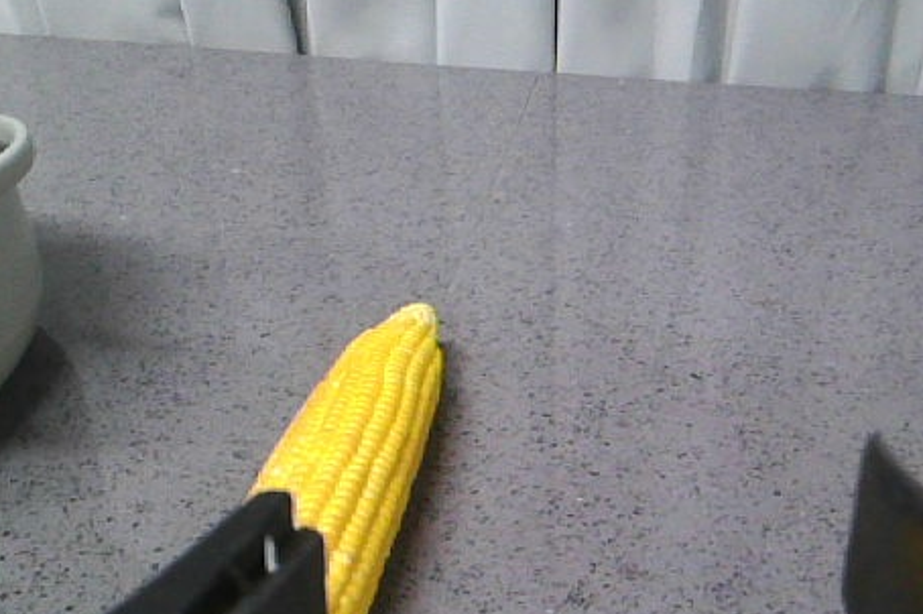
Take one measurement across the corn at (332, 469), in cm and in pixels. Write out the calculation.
Physical size ≈ 4.7 cm
Edges: (276, 450), (408, 497)
Apparent size = √((408 - 276)² + (497 - 450)²) = 140 px
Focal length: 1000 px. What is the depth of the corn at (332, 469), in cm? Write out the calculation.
Depth = focal length × physical size / apparent size = 1000 × 4.7 / 140 = 33.6 cm
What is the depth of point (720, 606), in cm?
33.9
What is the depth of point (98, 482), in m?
0.381
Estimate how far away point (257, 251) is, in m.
0.528
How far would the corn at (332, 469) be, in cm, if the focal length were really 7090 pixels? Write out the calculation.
Depth = focal length × physical size / apparent size = 7090 × 4.7 / 140 = 238.0 cm
